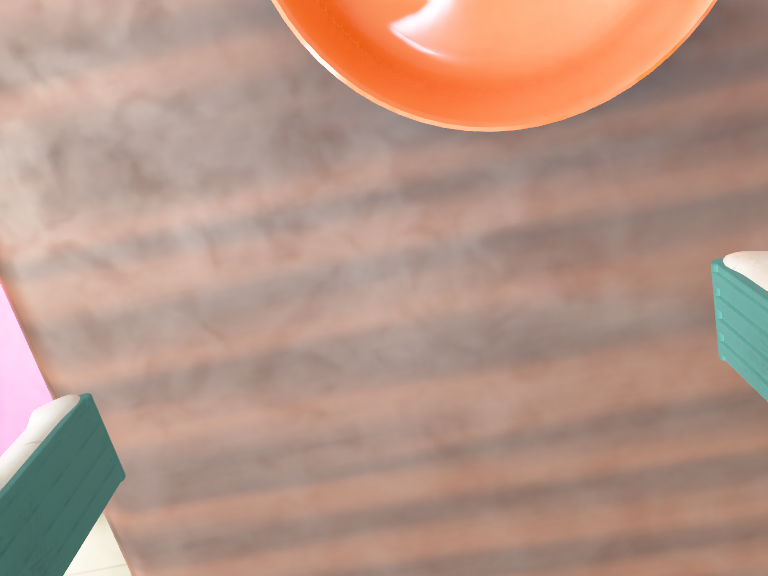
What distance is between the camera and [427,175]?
0.346 metres

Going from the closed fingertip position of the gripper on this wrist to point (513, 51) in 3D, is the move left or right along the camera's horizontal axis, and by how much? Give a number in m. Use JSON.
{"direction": "right", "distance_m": 0.051}

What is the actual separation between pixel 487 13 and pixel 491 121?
5.5 centimetres

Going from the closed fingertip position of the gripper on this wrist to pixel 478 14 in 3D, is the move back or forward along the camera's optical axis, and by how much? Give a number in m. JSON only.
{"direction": "forward", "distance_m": 0.138}

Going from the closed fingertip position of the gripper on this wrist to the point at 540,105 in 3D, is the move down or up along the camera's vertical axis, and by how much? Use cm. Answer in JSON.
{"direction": "up", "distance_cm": 9.2}

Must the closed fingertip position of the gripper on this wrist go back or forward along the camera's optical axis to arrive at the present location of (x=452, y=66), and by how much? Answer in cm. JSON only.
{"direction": "forward", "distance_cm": 13.8}

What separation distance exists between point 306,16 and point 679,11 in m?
0.142

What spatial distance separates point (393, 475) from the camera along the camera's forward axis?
1.329 ft

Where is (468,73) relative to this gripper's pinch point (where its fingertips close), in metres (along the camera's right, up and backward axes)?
(0.032, 0.111, -0.138)

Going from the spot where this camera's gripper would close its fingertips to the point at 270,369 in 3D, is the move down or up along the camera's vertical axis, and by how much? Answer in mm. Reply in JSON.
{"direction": "down", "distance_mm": 23}

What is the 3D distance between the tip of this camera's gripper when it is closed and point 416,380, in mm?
215

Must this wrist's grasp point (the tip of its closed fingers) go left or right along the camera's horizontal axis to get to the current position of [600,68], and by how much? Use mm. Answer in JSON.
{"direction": "right", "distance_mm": 83}

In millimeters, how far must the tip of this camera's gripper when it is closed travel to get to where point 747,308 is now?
75

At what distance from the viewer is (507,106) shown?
29.5 centimetres

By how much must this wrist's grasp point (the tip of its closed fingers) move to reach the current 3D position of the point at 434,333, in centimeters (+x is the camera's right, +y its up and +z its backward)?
(2.2, -0.3, -20.3)

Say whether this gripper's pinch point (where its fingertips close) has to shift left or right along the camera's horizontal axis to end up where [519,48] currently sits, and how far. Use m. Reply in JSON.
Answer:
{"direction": "right", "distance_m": 0.054}

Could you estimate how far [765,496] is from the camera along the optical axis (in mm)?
407

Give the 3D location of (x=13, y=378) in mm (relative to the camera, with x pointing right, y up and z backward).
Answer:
(-361, -88, -714)

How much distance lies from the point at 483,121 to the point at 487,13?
0.056 m

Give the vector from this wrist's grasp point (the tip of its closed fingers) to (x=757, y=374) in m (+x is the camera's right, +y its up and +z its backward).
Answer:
(0.072, 0.002, 0.023)
